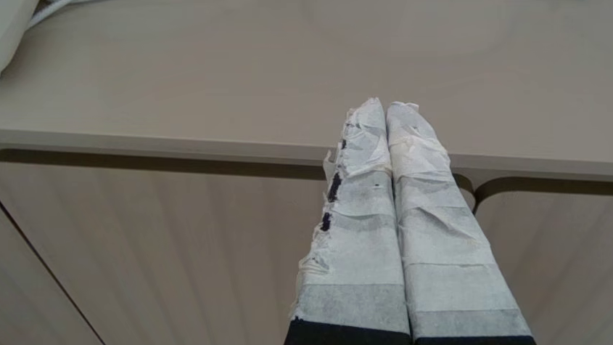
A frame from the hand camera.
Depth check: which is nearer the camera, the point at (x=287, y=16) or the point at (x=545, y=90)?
the point at (x=545, y=90)

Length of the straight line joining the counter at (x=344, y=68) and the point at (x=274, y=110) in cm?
about 8.2 centimeters

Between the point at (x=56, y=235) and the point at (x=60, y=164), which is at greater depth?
the point at (x=56, y=235)

